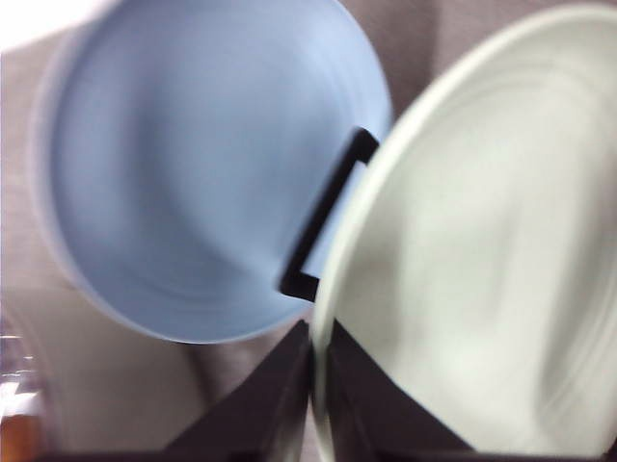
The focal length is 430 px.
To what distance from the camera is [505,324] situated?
0.173m

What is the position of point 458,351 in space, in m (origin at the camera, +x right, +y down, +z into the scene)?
(0.054, 0.046, 0.166)

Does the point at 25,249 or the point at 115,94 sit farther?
the point at 25,249

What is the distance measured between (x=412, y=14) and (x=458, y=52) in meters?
0.052

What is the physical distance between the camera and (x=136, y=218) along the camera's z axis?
0.223 meters

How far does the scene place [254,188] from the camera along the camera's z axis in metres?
0.261

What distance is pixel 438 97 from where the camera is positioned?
0.101 metres

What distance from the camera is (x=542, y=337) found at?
0.183 meters

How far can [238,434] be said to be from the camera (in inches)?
2.81

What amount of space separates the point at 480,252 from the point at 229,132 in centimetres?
14.9

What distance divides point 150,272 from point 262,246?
70mm

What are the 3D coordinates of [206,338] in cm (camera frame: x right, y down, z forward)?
(-6.4, 6.4, 25.5)

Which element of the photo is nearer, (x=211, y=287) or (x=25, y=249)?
(x=211, y=287)

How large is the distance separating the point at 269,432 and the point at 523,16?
1.041 feet

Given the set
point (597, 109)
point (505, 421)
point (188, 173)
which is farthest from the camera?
point (188, 173)

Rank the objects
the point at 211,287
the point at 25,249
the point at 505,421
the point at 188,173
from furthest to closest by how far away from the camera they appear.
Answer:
the point at 25,249 > the point at 211,287 > the point at 188,173 > the point at 505,421

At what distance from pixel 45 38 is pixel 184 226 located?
1.592 ft

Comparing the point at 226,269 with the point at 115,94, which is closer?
the point at 115,94

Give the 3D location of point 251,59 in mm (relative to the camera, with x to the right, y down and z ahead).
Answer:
(-34, -89, 229)

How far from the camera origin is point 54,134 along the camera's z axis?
0.597 feet

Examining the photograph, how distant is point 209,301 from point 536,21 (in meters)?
0.213

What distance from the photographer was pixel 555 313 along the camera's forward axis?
183mm

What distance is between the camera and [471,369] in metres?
0.170
